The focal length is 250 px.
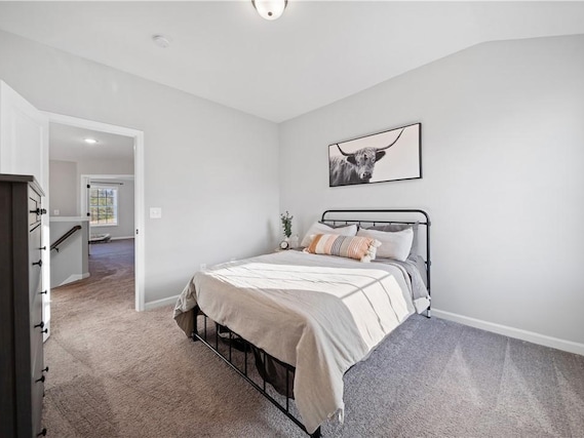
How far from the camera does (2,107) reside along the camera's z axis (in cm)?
190

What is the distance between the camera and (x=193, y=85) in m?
3.23

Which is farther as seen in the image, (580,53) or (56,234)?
(56,234)

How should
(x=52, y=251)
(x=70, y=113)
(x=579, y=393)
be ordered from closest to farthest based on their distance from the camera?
1. (x=579, y=393)
2. (x=70, y=113)
3. (x=52, y=251)

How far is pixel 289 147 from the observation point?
4.46 metres

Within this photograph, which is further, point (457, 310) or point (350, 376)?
point (457, 310)

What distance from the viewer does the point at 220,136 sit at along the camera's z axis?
12.4ft

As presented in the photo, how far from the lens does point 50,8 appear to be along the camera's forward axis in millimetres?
2009

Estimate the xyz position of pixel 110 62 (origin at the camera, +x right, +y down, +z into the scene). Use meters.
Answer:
(-1.99, -1.72, 2.74)

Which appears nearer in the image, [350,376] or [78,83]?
[350,376]

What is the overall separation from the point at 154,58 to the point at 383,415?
3698mm

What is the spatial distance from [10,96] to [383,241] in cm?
351

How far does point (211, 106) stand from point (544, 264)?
4240 mm

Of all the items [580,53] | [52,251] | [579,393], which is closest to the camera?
[579,393]

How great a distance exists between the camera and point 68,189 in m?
6.58

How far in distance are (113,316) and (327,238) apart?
8.61 feet

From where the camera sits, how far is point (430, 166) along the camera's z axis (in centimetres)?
281

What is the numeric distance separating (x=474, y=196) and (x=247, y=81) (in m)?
2.90

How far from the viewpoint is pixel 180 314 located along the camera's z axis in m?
2.27

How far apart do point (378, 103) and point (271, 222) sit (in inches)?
100

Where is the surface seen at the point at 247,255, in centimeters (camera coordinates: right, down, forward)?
(-75, 62, 423)

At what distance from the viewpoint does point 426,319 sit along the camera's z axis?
273 centimetres

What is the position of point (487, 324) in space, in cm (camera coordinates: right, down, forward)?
(193, 105, 247)
